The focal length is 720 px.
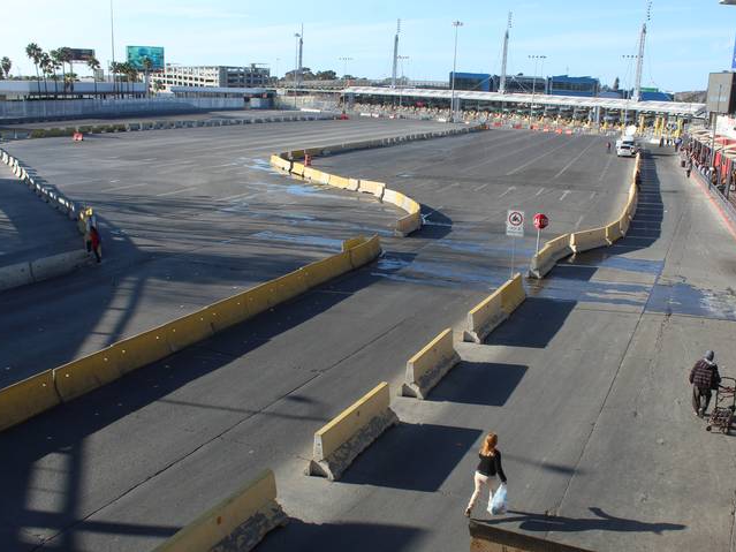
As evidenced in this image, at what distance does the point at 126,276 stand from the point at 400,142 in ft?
189

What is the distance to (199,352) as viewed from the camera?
54.2 ft

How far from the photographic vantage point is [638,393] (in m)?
14.4

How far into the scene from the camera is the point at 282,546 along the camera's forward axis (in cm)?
950

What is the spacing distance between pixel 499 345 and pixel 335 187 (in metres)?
27.7

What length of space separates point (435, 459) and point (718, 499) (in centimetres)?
430

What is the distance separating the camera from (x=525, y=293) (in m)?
21.8

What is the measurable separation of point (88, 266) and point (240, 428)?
1389 centimetres

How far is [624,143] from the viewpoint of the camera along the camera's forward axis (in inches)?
2809

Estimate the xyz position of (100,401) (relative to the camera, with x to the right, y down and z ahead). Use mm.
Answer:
(-5078, 2389, 13914)

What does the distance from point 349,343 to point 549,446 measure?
6.29 metres

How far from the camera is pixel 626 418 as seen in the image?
13.3 metres

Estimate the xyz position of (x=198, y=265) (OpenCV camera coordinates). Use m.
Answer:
(-5.69, -0.35, 24.46)

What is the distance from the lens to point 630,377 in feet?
50.1

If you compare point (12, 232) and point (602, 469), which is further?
point (12, 232)

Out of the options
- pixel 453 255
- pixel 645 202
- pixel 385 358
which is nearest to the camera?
pixel 385 358

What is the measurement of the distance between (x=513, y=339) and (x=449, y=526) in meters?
8.44

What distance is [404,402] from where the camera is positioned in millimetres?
13983

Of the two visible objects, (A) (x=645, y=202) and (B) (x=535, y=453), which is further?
(A) (x=645, y=202)

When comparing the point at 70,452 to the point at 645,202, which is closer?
the point at 70,452

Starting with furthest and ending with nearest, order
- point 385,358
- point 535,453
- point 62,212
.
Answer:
point 62,212
point 385,358
point 535,453

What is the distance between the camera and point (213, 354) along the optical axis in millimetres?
16368

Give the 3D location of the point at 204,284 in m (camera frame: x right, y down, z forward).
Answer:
(-4.98, 0.25, 22.18)
